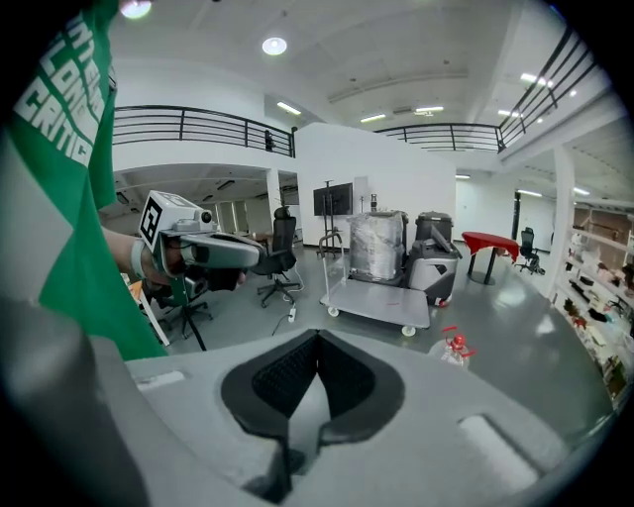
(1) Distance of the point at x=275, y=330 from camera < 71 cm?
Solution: no
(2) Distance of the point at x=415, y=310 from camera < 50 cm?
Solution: no
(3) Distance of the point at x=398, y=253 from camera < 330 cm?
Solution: yes
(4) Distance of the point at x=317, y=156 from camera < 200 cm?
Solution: no
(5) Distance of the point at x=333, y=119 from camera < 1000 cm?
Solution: yes
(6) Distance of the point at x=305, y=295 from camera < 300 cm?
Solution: yes
